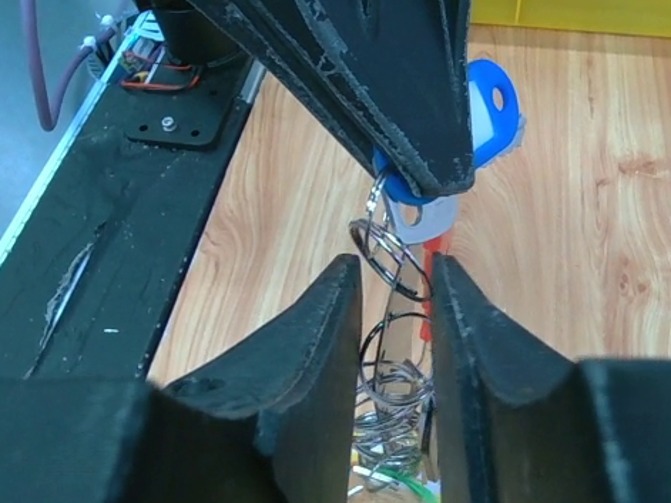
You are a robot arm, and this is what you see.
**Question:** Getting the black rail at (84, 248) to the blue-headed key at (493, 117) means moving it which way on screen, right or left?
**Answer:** Right.

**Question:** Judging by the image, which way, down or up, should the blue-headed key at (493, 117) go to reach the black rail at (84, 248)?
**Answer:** Down.

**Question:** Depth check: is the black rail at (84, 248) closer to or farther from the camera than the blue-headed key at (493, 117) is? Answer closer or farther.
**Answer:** Farther.

